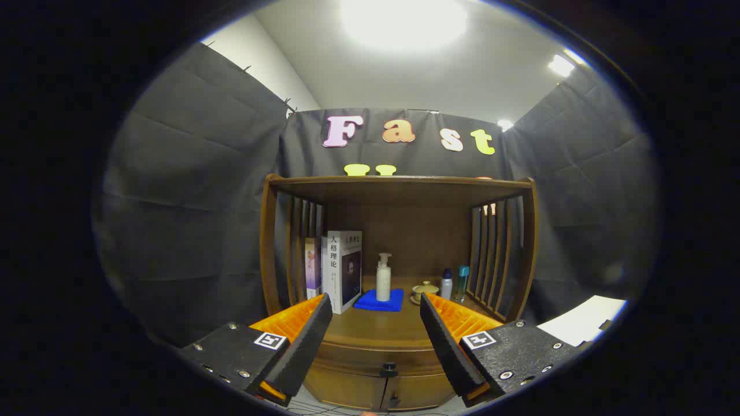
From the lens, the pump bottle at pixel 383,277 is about 53.2 centimetres away.
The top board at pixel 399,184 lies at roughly 33.2 centimetres from the camera.
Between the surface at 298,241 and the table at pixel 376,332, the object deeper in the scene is the surface at 298,241.
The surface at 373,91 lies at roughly 205.0 centimetres from the camera.
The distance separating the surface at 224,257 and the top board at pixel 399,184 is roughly 92.7 centimetres.
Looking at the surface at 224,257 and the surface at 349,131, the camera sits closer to the surface at 224,257.
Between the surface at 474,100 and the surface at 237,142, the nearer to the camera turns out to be the surface at 237,142.
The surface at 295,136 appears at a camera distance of 117.0 centimetres.
